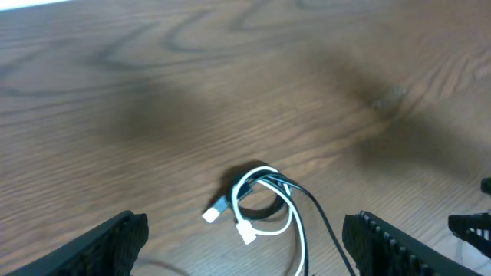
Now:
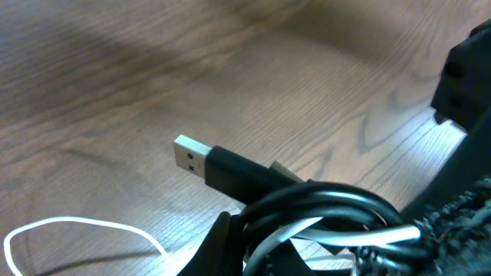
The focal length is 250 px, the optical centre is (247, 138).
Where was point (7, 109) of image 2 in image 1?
[151, 188]
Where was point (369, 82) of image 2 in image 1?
[461, 198]
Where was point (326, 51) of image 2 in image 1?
[418, 163]
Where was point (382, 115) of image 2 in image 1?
hidden
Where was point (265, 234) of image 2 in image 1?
on the gripper
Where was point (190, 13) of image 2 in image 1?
[302, 119]
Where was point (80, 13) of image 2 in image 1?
[218, 112]
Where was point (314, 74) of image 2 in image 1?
[407, 185]
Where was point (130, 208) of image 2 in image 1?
out of view
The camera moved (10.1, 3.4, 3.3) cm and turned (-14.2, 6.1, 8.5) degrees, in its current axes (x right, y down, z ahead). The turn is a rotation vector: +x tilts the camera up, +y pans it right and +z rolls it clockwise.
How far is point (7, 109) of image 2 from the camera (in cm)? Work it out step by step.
Match in image 1: (151, 188)
Lens distortion: small
With the camera's turn undone = (151, 188) rotated by (14.2, -6.1, -8.5) degrees = (126, 142)
Shift in x = 126 - 7 = 119 px
Pixels from centre = 126 - 247 = -121 px
Depth = (focal length * move right - pixels from centre * move ahead) / shift = (250 * 10.1 - (-121) * 3.3) / 119 = (2525 - (-399.3)) / 119 = 2924.3 / 119 = 24.6 cm
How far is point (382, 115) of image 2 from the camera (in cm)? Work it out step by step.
Match in image 1: hidden, so can't triangulate
Estimated depth ≈ 38.4 cm
